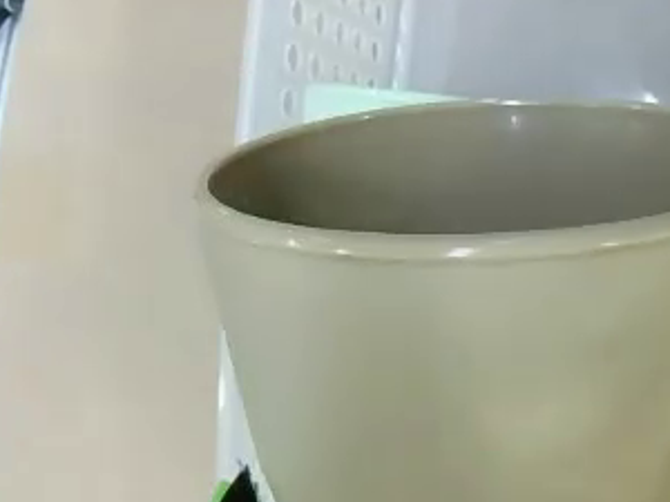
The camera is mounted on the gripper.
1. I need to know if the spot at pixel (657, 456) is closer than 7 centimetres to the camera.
No
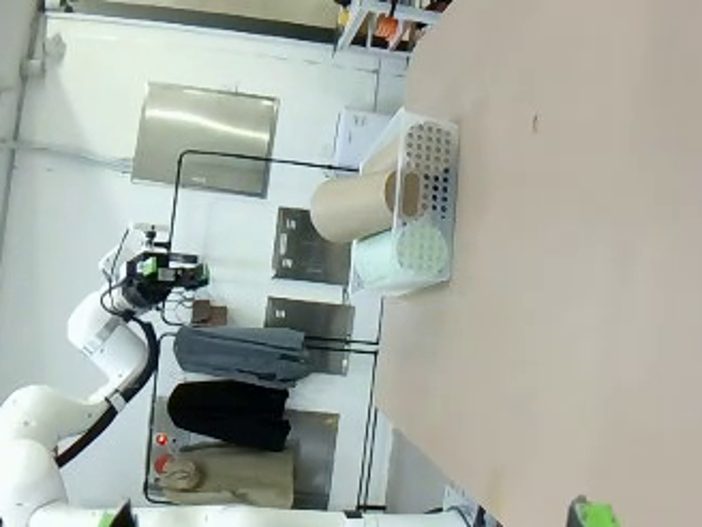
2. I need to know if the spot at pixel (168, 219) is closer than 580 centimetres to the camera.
Yes
